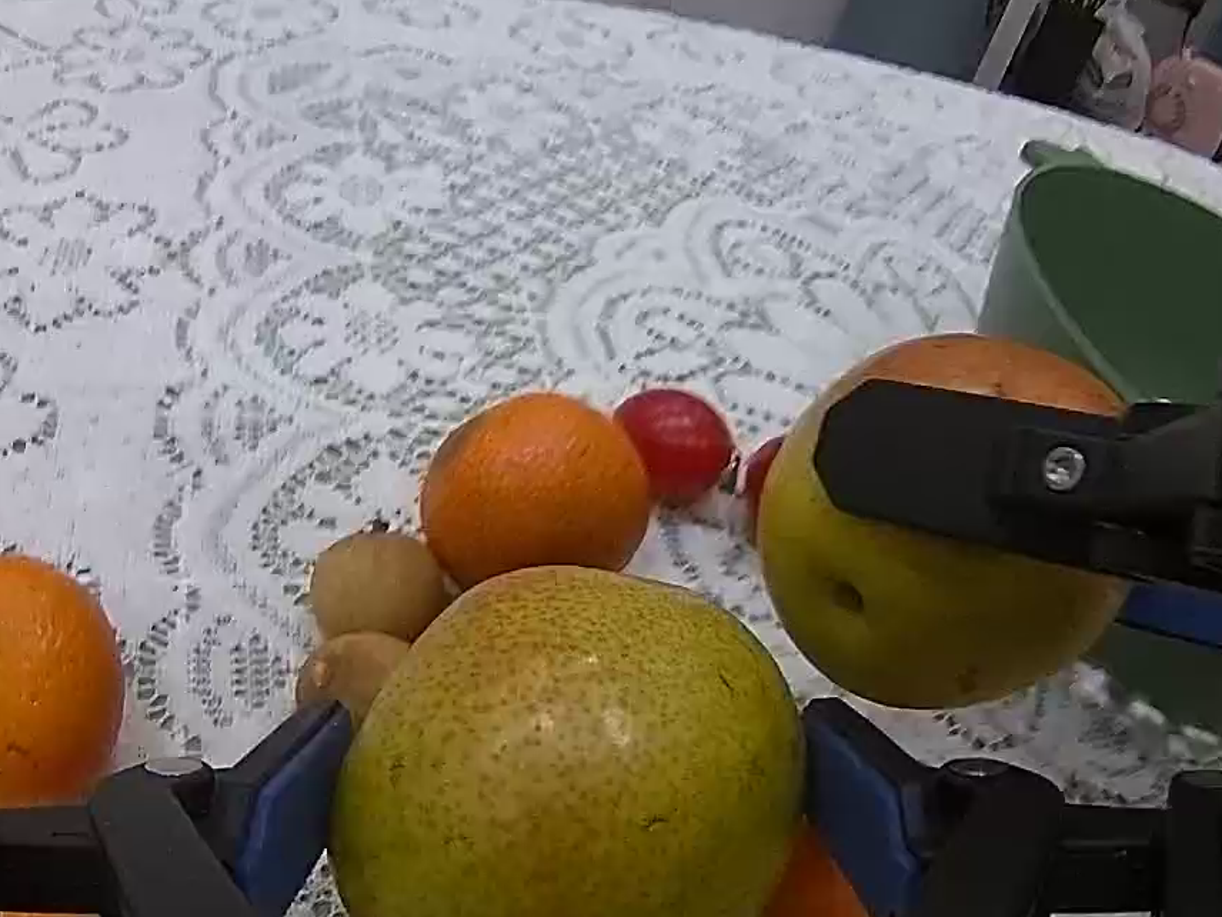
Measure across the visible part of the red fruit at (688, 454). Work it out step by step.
True size ≈ 2.8 cm
Opposite edges: (655, 389), (707, 491)
Size in the image = √((707 - 655)² + (491 - 389)²) = 114 px
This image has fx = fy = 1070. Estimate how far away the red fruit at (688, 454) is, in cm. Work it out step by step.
Distance from the camera = focal length · true size / size in the image = 1070 · 2.8 / 114 = 26.3 cm
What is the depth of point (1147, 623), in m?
0.179
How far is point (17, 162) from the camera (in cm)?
30.8
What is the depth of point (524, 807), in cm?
11.2
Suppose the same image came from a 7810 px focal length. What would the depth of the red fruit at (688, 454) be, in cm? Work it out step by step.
Distance from the camera = focal length · true size / size in the image = 7810 · 2.8 / 114 = 191.8 cm
